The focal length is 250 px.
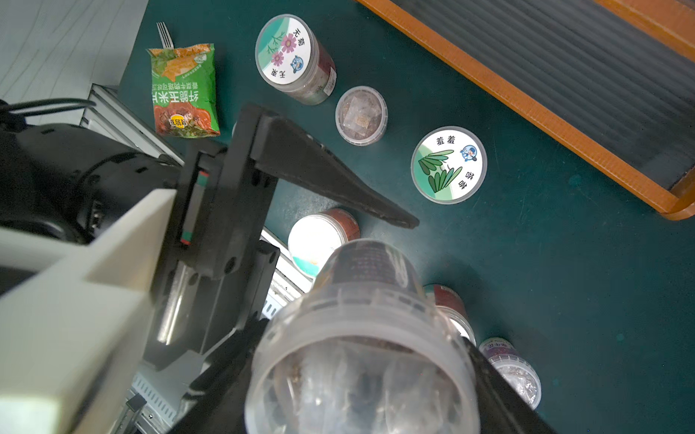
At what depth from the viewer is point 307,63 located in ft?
1.047

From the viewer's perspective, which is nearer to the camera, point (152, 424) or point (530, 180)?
point (530, 180)

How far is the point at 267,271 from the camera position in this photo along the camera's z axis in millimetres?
156

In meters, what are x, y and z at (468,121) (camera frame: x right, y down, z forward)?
(0.174, -0.129, 0.353)

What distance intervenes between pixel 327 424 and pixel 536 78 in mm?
424

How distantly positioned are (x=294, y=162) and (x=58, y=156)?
0.380 ft

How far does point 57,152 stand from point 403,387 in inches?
7.05

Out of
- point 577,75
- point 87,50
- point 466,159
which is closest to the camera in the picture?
point 466,159

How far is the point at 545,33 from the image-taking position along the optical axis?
1.029 ft

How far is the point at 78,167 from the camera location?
123mm

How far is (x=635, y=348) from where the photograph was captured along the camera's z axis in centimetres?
32.6

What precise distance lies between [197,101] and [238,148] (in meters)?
0.428

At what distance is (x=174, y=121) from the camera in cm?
45.9

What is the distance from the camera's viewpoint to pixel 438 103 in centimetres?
36.1

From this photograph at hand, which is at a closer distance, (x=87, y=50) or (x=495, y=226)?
(x=495, y=226)

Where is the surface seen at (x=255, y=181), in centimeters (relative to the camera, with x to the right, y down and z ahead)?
(-4.3, -1.6, 12.1)

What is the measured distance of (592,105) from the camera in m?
0.308

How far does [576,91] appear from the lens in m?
0.311

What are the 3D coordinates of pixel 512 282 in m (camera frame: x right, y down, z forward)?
(0.240, 0.089, 0.360)

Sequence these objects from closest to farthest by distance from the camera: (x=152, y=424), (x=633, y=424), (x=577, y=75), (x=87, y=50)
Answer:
(x=577, y=75)
(x=633, y=424)
(x=87, y=50)
(x=152, y=424)

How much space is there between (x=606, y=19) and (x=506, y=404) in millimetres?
455

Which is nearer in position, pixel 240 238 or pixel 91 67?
pixel 240 238

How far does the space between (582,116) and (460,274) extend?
9.87 inches
